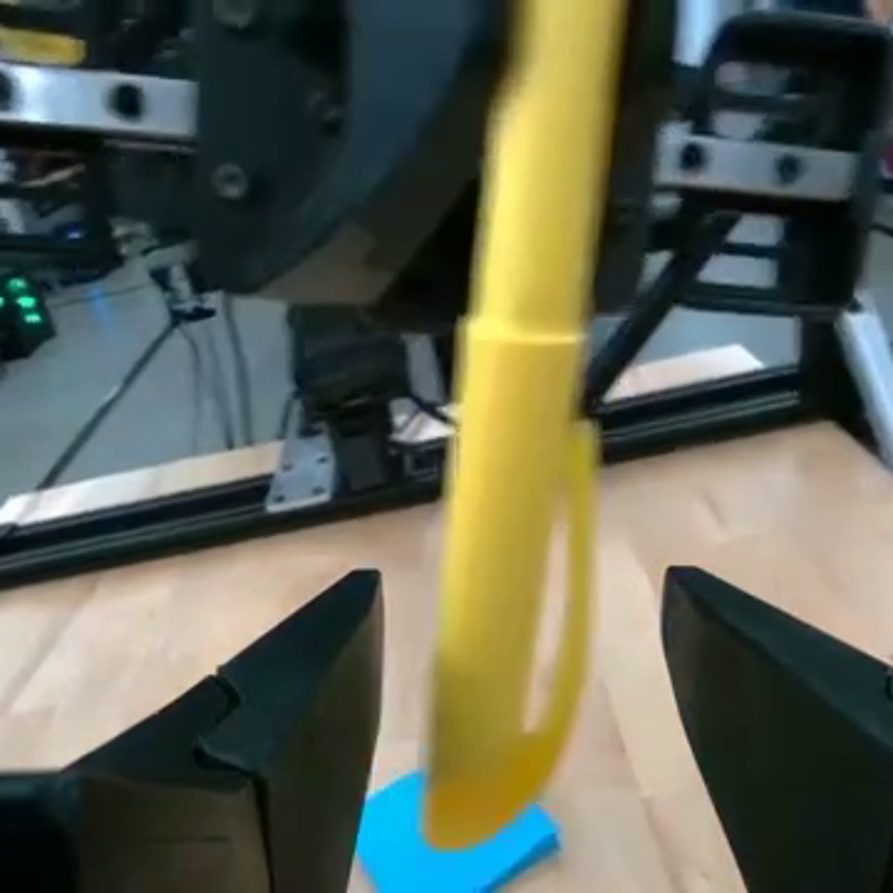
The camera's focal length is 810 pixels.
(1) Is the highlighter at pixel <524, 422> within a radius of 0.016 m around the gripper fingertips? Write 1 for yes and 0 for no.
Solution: 0
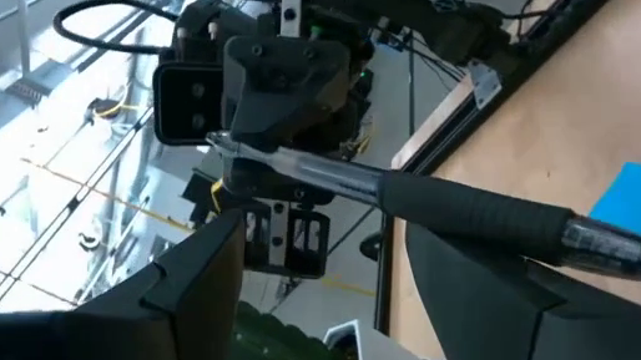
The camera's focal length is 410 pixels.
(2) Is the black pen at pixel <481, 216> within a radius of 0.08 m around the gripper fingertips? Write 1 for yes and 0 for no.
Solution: 1
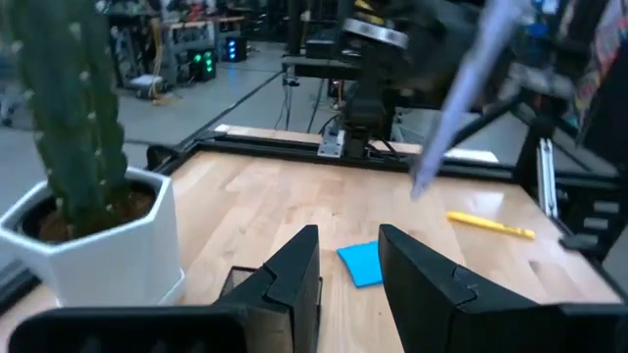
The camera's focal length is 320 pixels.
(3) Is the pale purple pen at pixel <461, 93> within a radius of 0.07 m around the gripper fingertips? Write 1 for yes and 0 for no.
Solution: 0
